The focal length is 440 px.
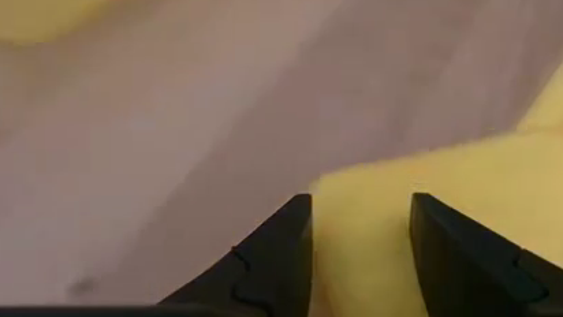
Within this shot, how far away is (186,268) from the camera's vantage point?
12.3 cm

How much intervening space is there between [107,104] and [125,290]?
0.187 feet

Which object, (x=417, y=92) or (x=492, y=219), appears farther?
(x=417, y=92)

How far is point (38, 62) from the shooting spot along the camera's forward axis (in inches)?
5.68

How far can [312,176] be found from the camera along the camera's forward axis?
0.140 metres

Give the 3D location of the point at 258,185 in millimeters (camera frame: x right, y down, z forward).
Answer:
(-6, 8, 136)

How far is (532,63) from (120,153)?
164 mm

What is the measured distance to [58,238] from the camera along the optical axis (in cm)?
12.2

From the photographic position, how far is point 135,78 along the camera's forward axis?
146mm

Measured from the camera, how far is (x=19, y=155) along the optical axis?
0.429 ft

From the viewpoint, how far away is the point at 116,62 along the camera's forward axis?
0.486 ft

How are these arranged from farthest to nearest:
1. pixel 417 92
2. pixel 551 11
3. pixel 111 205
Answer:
1. pixel 551 11
2. pixel 417 92
3. pixel 111 205

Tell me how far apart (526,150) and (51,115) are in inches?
5.77

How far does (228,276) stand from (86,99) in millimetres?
97

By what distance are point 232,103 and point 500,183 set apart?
0.290 feet

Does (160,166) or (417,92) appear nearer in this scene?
(160,166)

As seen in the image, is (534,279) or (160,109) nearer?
(534,279)

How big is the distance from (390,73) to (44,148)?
116mm

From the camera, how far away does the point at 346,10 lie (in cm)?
17.4

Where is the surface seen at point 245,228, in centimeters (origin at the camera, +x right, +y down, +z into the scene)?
(-1.0, 2.0, 13.0)

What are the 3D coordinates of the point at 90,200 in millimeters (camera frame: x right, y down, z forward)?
(-52, 11, 128)

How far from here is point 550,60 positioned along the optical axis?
0.588ft

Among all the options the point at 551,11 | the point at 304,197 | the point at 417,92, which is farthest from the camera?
the point at 551,11
